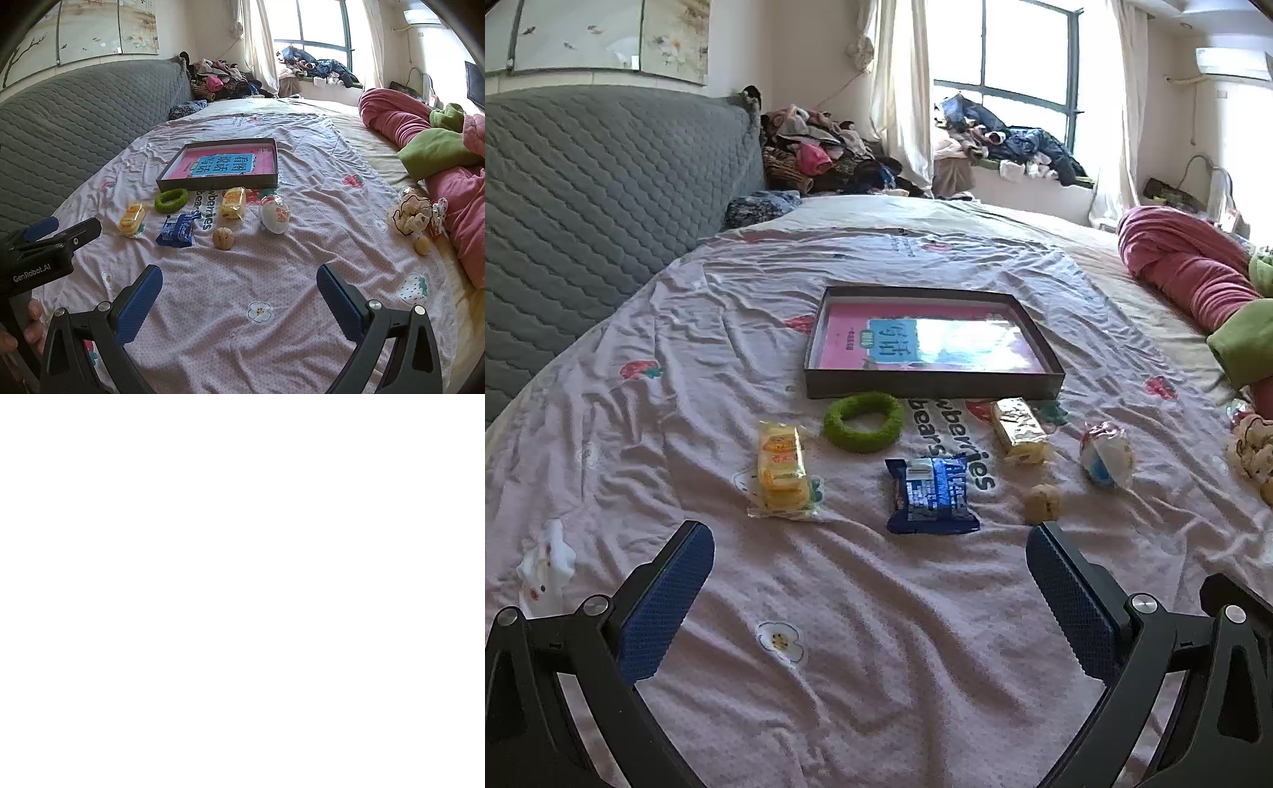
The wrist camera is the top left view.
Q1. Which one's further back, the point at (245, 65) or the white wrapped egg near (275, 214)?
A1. The point at (245, 65) lies farther out.

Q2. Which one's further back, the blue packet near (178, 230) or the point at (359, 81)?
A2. The point at (359, 81) lies farther out.

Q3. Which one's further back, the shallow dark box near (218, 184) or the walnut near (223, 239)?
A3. The shallow dark box lies farther out.

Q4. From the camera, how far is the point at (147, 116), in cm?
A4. 100.5 centimeters.

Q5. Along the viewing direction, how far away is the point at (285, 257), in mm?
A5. That's 260 millimeters.

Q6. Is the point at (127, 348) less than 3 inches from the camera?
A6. nope

